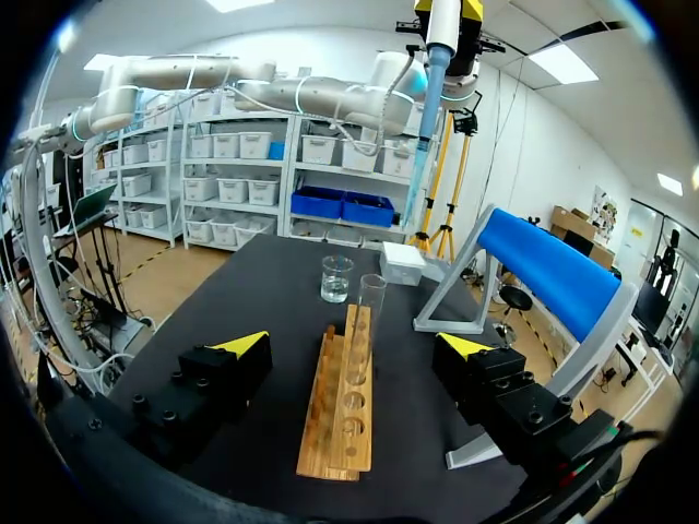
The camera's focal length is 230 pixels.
1. Does the point at 383,442 fall at a range of less than 0.1 meters from the camera? Answer yes or no.
no
2. how much farther is the point at 487,195 compared to the point at 356,292
Reply in plain English.
It's 1.756 meters farther away.
3. Which is farther away in this picture, the point at 335,442 or the point at 380,346? Reply in plain English.
My answer is the point at 380,346.
4. Say the depth of the point at 301,408. Reply in plain English.
About 0.249 meters from the camera.
5. How far does the point at 430,343 lie from the point of view of this shot? Reply in plain English.
About 0.403 meters.
